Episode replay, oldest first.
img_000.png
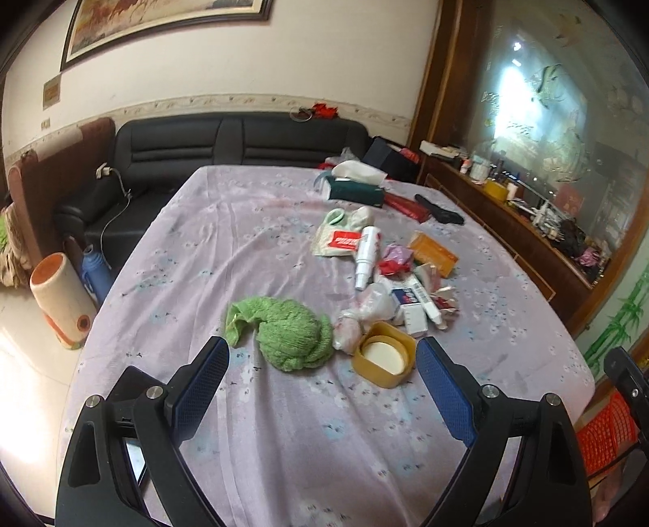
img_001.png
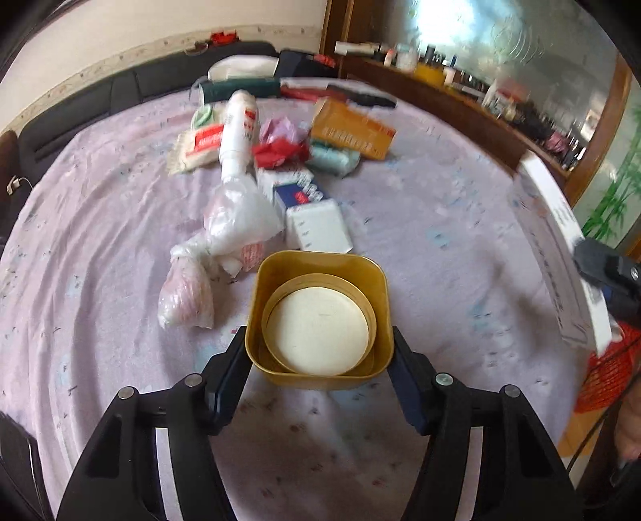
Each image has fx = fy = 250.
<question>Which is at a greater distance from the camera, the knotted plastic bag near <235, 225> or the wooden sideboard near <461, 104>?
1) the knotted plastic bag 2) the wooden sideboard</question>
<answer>2) the wooden sideboard</answer>
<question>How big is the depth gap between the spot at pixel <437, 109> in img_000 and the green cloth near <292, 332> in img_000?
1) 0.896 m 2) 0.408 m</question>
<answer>1) 0.896 m</answer>
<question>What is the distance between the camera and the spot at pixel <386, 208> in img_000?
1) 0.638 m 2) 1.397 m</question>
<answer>1) 0.638 m</answer>
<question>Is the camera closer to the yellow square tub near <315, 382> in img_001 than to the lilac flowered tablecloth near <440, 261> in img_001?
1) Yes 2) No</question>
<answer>1) Yes</answer>
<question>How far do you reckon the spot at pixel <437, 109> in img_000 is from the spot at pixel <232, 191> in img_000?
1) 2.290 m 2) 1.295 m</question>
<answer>2) 1.295 m</answer>
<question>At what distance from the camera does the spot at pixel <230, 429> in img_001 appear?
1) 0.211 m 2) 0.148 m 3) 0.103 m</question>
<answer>3) 0.103 m</answer>
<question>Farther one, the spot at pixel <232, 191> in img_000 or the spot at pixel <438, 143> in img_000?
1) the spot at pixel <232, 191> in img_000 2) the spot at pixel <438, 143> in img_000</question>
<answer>2) the spot at pixel <438, 143> in img_000</answer>
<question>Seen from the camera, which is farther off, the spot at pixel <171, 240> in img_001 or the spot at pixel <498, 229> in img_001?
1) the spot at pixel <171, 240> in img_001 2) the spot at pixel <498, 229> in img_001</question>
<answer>2) the spot at pixel <498, 229> in img_001</answer>
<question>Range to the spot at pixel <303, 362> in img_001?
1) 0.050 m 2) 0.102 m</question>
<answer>2) 0.102 m</answer>
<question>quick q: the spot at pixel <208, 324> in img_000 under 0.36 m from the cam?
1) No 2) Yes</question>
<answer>2) Yes</answer>
